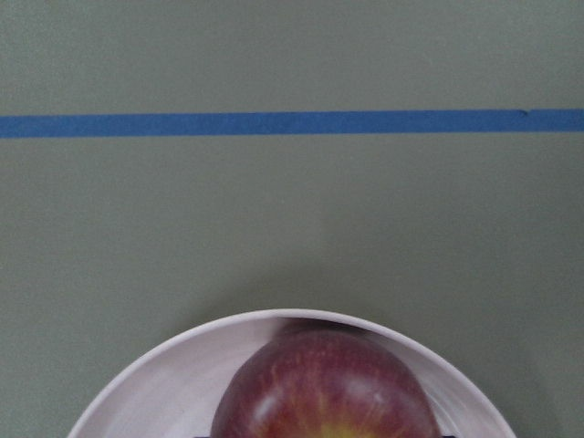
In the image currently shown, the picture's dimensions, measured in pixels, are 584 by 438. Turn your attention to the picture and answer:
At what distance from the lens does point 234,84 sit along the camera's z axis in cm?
19.0

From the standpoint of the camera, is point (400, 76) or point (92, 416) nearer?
point (92, 416)

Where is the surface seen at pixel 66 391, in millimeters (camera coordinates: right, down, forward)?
(-104, 79, 195)

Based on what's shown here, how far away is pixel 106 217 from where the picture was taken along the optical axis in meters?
0.193

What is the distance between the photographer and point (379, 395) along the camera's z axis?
0.414ft

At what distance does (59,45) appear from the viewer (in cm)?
19.3

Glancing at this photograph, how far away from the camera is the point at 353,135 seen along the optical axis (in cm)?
18.9

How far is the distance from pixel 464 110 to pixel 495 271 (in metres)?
0.072

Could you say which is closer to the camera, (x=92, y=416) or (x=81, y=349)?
(x=92, y=416)

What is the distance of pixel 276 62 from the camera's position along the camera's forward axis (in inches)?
7.47

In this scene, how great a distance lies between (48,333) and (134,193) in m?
0.076

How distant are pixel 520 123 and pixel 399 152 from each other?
0.055 metres

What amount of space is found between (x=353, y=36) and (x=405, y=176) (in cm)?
6.7

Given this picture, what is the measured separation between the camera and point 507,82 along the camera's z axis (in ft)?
0.613

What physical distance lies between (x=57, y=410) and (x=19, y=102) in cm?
14.3

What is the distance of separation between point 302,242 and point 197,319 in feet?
0.195

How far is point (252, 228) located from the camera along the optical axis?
0.627 ft

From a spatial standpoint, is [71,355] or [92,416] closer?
[92,416]

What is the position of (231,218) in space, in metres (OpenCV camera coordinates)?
(-0.027, -0.001, 0.191)

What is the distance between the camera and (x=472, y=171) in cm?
18.8

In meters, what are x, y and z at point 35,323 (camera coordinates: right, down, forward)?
(-0.118, 0.047, 0.195)
